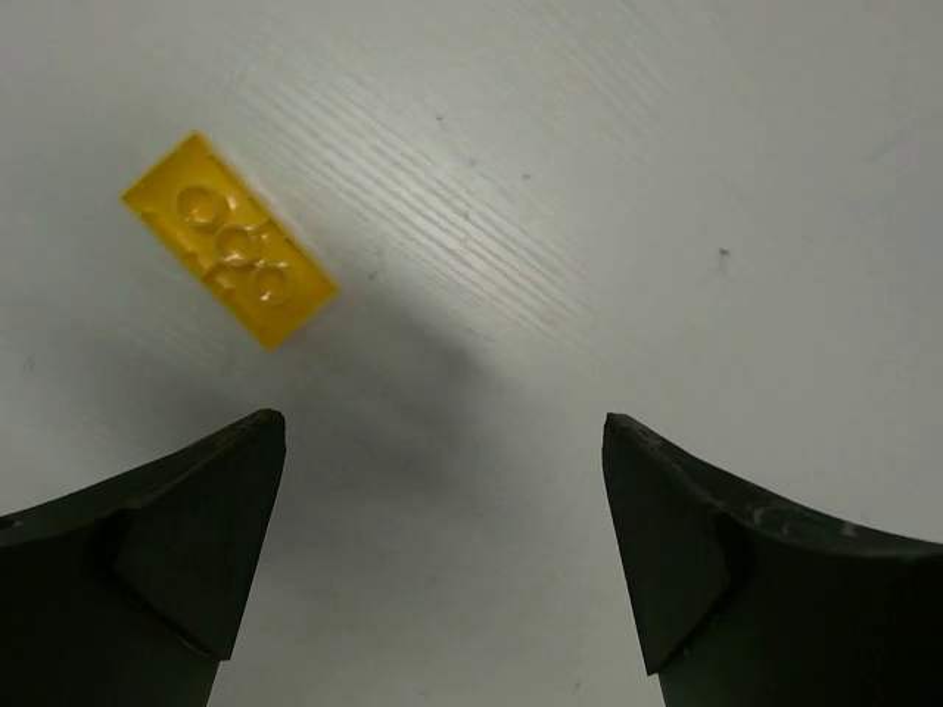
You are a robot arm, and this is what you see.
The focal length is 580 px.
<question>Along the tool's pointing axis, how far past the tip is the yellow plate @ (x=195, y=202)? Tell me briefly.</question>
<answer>About 66 mm.</answer>
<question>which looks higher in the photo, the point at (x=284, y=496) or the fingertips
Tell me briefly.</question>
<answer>The fingertips are higher in the photo.</answer>
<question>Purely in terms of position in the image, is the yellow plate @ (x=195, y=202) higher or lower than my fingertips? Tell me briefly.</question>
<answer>The yellow plate @ (x=195, y=202) is higher in the image.</answer>
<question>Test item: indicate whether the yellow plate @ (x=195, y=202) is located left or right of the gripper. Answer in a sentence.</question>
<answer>The answer is left.</answer>
